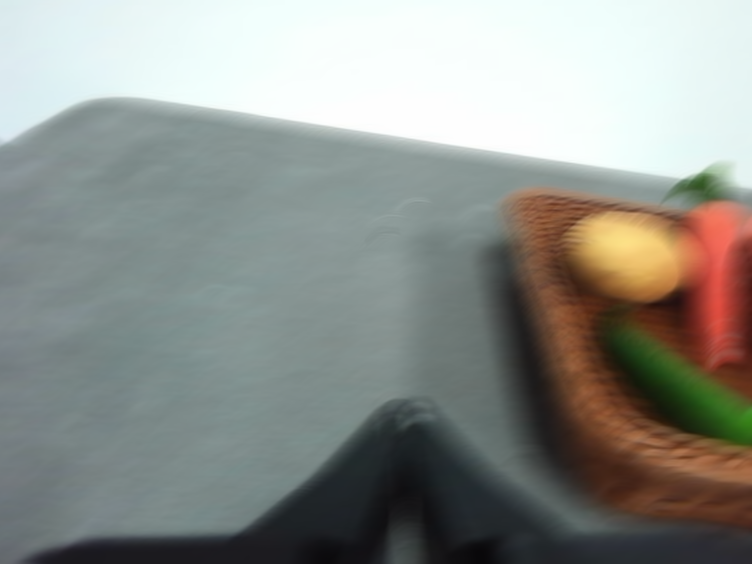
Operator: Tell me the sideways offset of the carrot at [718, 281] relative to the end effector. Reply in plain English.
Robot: 213 mm right.
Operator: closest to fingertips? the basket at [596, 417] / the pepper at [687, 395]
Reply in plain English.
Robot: It's the basket.
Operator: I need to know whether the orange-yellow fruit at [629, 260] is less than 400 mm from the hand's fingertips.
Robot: yes
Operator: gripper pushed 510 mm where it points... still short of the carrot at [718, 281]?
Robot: no
